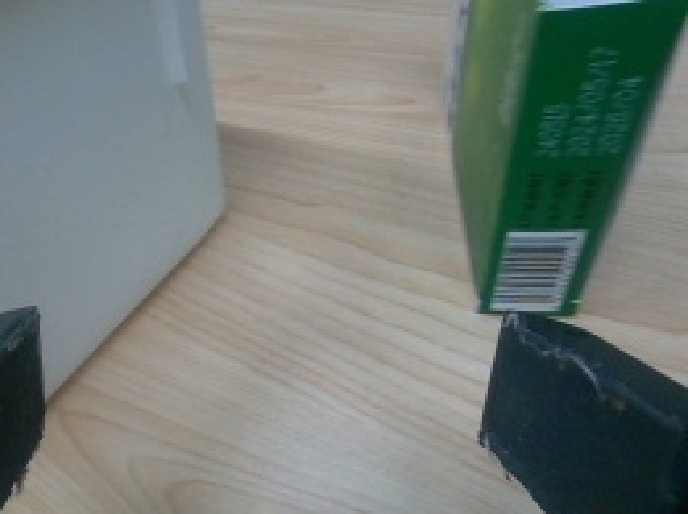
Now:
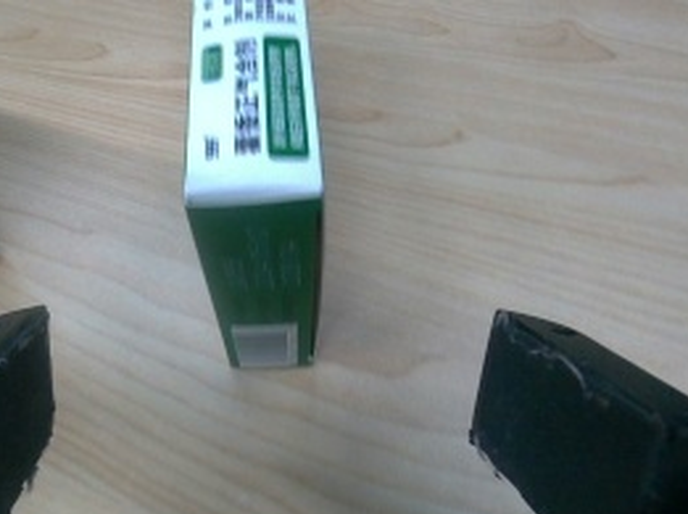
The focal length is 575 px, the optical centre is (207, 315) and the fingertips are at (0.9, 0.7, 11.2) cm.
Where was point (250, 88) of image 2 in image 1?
out of view
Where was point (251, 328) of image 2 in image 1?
[531, 234]
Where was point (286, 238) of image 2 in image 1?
[630, 72]
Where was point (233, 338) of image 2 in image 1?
[502, 254]
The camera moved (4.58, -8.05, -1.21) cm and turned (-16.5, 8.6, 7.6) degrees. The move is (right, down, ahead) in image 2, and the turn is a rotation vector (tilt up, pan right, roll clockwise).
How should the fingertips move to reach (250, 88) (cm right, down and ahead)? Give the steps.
Match in image 1: out of view, so can't triangulate
Estimated depth ≈ 12.3 cm
Right of the camera = (x - centre x) × depth / focal length = (250 - 207) × 12.3 / 575 = 0.9 cm
Down from the camera = (y - centre y) × depth / focal length = (88 - 315) × 12.3 / 575 = -4.9 cm
Offset = (right, down, depth) - fingertips = (0.9, -4.9, 12.3) - (0.9, 0.7, 11.2) = (0.0, -5.6, 1.1) cm
If I closed now, would that point be between the fingertips? no
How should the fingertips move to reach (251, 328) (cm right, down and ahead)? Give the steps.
Match in image 1: (531, 234)
Lens distortion: small
Without the rotation = (531, 234) rotated by (16.5, -8.6, -7.6) degrees = (425, 26)
Disparity in y = 26 - 328 = -302 px
Pixels from centre = 26 - 315 = -289 px
Depth = (focal length × move down - pixels from centre × move ahead) / disparity = (575 × (-8.05) - (-289) × (-1.21)) / (-302) = (-4628.75 - 349.69) / (-302) = -4978.44 / (-302) = 16.5 cm
Right of the camera = (x - centre x) × depth / focal length = (251 - 207) × 16.5 / 575 = 1.3 cm
Down from the camera = (y - centre y) × depth / focal length = (328 - 315) × 16.5 / 575 = 0.4 cm
Offset = (right, down, depth) - fingertips = (1.3, 0.4, 16.5) - (0.9, 0.7, 11.2) = (0.4, -0.3, 5.3) cm
If I closed now, would that point be between the fingertips? no
